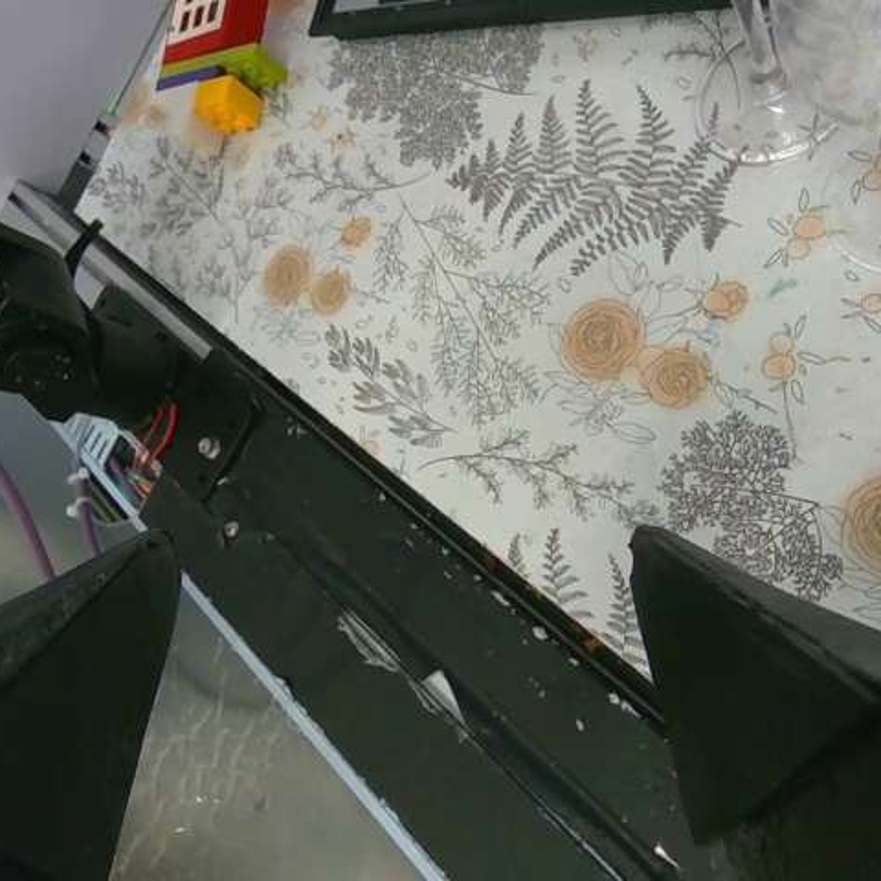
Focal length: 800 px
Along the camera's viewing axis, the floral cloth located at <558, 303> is 15.4 inches out.
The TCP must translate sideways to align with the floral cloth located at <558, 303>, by 3.0 inches to the right.
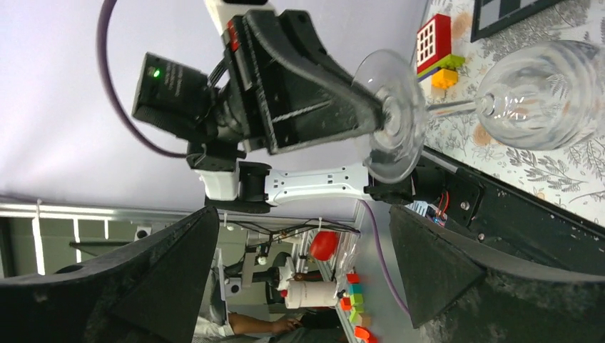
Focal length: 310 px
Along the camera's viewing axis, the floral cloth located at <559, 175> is 14.5 inches out.
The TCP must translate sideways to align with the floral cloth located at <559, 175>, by 12.1 inches to the right.
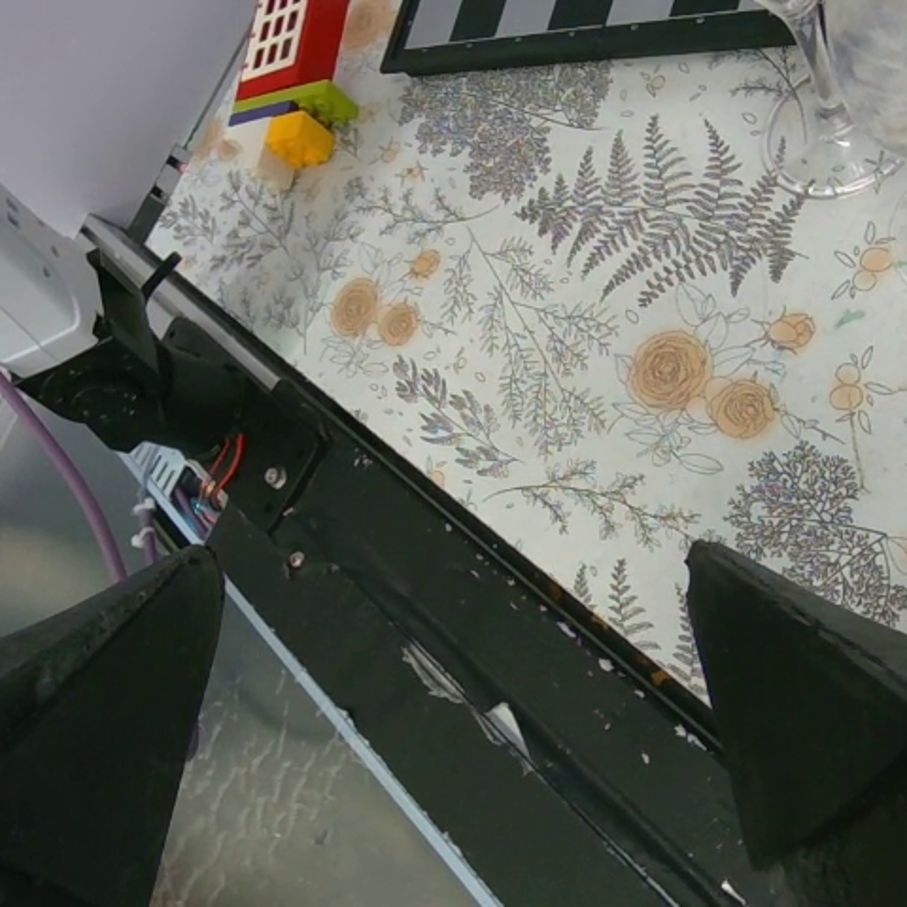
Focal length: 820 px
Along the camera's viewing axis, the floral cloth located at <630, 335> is 15.9 inches out.
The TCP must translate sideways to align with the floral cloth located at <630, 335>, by 3.4 inches to the right.
